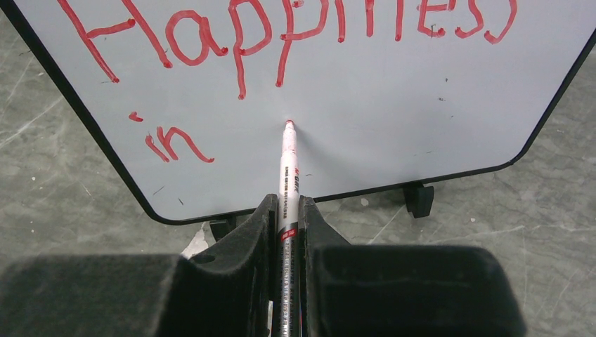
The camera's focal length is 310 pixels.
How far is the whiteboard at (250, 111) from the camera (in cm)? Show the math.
Physical size ≈ 29.3 cm
Opposite edges: (76, 111), (545, 111)
Size in the image = 545 − 76 = 469 px
Distance = focal length × physical size / size in the image = 310 × 29.3 / 469 = 19.4 cm
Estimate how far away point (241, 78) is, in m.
0.161
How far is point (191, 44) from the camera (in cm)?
14.5
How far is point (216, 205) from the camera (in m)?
0.228
